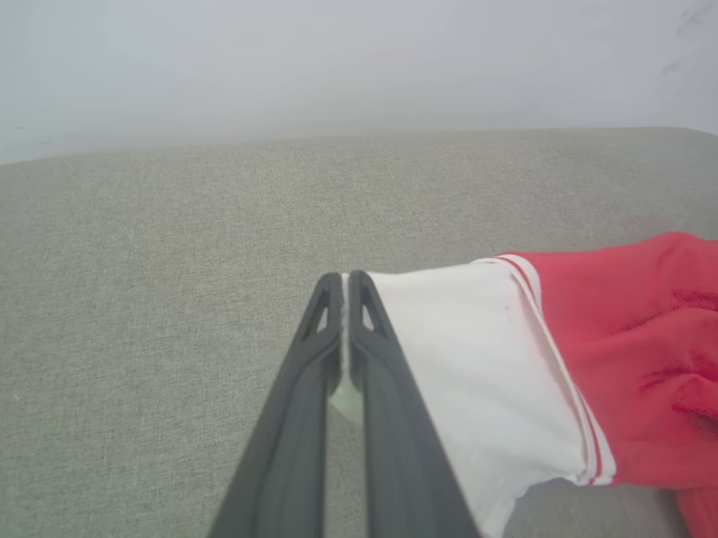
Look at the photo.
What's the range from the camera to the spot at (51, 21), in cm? Looks like 40.9 centimeters.
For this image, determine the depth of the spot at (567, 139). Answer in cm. 47.4 centimeters.
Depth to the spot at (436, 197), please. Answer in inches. I'd estimate 14.0 inches.
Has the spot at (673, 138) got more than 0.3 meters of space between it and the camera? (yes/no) Yes.
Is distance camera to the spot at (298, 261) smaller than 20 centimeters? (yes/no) No.
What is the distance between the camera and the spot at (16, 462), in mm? 193 millimeters or so.
